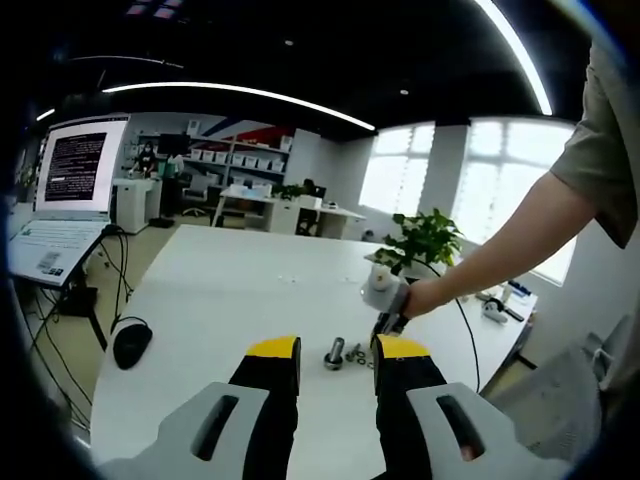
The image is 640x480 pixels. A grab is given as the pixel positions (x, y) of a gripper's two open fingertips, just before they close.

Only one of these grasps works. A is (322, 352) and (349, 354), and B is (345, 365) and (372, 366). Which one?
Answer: A

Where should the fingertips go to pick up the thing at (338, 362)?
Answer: [[322, 348], [349, 356]]

